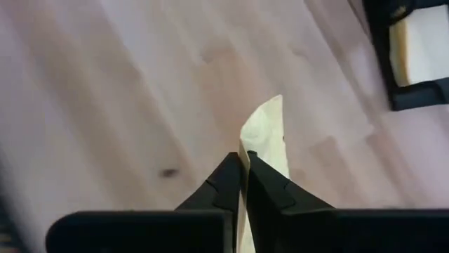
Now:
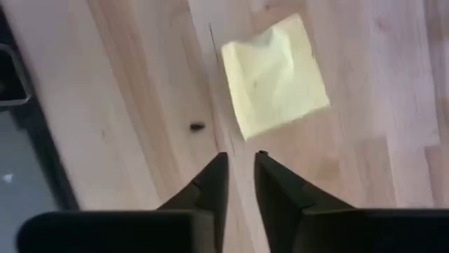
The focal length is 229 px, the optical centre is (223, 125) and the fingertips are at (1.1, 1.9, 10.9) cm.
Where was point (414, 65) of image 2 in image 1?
[332, 76]
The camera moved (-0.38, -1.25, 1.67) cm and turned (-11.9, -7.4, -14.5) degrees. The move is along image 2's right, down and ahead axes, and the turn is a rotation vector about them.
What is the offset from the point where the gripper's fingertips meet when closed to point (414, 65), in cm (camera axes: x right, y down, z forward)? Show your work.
In image 1: (332, 76)
Lens distortion: small, but the point shifts too little to triangulate reliably
Depth by eye ~ 18.3 cm
Right of the camera ~ 15.5 cm
Down from the camera ~ -4.8 cm
From the fingertips = (right, down, depth) - fingertips = (15.5, -4.8, 18.3) - (1.1, 1.9, 10.9) = (14.4, -6.7, 7.4) cm
Between the fingers? no
